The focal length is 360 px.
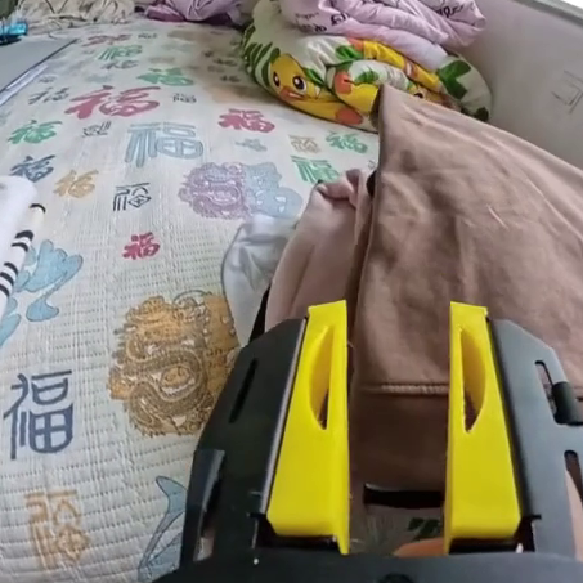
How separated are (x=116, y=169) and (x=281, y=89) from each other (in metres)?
0.535

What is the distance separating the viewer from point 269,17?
1.240 m

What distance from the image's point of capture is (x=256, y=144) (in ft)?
2.483

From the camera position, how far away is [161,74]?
0.986 meters

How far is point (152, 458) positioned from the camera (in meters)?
0.312

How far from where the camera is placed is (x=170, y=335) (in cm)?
40.5

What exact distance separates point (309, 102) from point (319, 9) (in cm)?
25.1

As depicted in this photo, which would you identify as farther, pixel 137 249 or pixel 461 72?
pixel 461 72

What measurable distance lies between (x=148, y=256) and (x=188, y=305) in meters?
0.103

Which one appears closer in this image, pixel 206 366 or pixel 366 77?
pixel 206 366

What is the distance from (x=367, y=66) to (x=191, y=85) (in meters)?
0.492

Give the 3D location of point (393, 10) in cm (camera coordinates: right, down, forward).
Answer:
(21.8, -76.7, 79.9)

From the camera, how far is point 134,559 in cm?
24.9

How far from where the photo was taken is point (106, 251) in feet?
1.559

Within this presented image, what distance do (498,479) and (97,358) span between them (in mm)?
404

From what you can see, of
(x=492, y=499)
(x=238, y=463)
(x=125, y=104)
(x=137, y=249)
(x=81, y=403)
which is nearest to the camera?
(x=492, y=499)

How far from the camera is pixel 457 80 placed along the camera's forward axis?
0.947 meters

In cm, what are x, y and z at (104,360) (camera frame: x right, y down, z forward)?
(-20.4, 6.9, 37.1)

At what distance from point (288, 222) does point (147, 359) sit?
0.307m

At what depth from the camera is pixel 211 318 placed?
0.427 metres

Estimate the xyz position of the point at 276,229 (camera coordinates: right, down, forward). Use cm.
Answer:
(-2.5, -9.1, 54.5)

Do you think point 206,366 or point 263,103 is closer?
point 206,366

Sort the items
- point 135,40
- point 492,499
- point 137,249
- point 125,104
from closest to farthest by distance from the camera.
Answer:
point 492,499
point 137,249
point 125,104
point 135,40
